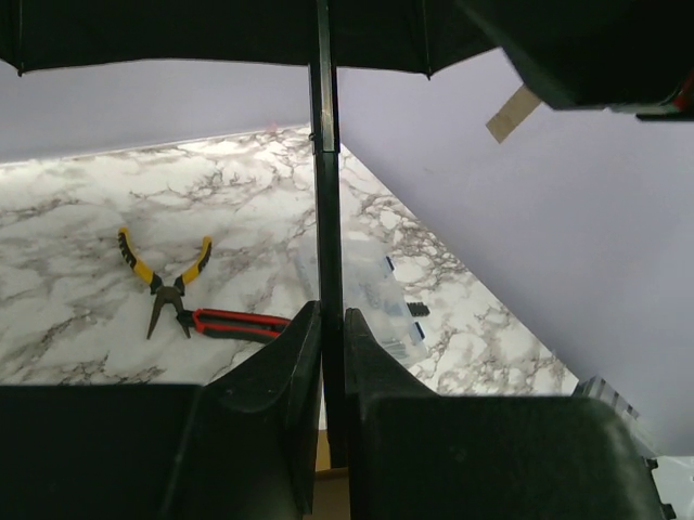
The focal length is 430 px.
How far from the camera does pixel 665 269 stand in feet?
2.075

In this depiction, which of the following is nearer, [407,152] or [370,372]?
[370,372]

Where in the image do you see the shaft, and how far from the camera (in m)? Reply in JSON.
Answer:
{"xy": [324, 163], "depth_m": 0.116}

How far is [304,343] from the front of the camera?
0.338 ft

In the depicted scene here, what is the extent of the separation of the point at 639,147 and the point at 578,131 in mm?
86

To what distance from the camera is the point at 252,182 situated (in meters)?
0.693

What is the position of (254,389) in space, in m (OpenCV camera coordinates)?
(-0.017, 0.022, 0.075)

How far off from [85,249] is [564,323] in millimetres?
757

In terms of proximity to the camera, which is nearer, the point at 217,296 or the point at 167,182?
the point at 217,296

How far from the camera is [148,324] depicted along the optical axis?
0.465 meters

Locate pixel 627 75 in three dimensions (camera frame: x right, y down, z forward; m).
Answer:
(0.111, -0.076, 0.168)

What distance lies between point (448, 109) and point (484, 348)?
0.425 m

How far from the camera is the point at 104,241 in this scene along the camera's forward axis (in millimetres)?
508

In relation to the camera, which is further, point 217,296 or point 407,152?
point 407,152

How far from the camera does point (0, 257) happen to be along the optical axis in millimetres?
442

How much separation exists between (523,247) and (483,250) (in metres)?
0.077

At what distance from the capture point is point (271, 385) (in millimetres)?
78

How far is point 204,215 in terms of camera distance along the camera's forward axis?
0.603 metres
